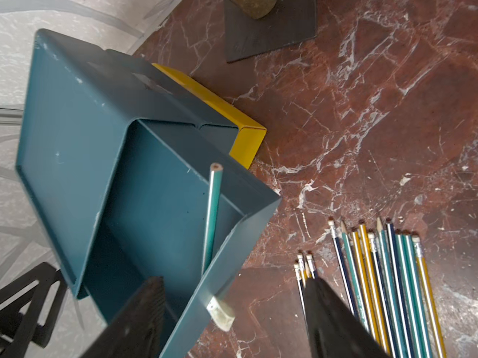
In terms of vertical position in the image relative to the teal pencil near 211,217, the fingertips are further down.
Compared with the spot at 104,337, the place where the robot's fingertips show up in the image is higher.
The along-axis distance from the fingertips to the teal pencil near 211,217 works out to 2 inches.
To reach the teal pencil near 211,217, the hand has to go left.
